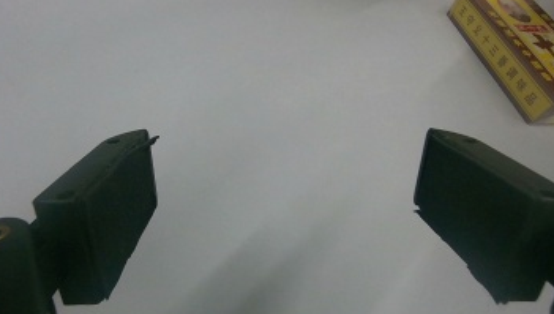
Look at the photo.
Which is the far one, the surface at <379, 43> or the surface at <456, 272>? The surface at <379, 43>
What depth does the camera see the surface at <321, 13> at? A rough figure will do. About 26 cm
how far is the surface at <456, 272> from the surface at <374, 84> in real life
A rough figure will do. About 12 cm
